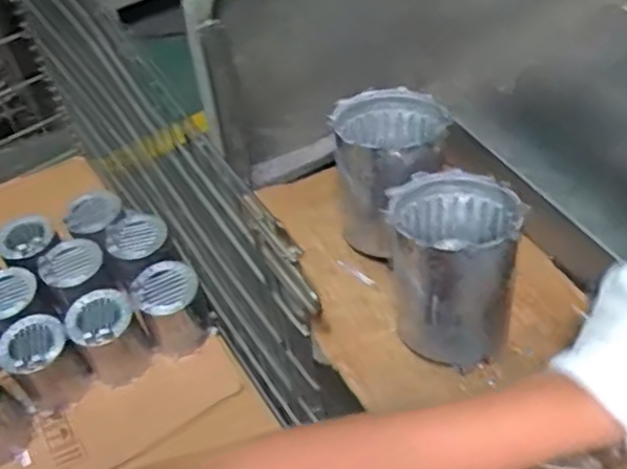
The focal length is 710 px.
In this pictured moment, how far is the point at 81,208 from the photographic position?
3.499ft

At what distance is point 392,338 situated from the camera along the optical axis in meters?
0.565

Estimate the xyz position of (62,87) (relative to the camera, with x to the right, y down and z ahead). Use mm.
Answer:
(-496, -291, 1399)

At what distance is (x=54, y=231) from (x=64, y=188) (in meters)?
0.455

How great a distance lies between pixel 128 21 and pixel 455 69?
1621mm

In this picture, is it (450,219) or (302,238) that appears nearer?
(450,219)

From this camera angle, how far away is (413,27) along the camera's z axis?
0.728 m

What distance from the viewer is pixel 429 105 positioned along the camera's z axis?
59.5 centimetres

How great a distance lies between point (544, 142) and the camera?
1.964 feet

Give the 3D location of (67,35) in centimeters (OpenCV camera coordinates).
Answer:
(-41.6, -33.8, 119.6)

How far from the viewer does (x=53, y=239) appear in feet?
3.378

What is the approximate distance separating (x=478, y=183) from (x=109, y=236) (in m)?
0.655

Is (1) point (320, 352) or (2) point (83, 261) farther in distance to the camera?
(2) point (83, 261)

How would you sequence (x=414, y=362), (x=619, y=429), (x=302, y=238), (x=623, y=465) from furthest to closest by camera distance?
(x=302, y=238)
(x=414, y=362)
(x=623, y=465)
(x=619, y=429)

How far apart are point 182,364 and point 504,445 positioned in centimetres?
69.2

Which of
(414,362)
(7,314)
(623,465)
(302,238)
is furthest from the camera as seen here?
(7,314)

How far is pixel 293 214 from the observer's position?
665mm

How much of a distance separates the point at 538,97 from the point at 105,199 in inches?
26.64

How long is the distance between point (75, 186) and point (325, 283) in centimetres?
100.5

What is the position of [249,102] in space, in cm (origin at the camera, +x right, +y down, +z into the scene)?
(-5.9, -12.2, 65.2)

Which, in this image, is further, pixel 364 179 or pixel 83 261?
pixel 83 261

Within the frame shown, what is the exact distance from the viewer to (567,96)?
625 mm

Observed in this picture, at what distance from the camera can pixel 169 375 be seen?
1019 mm
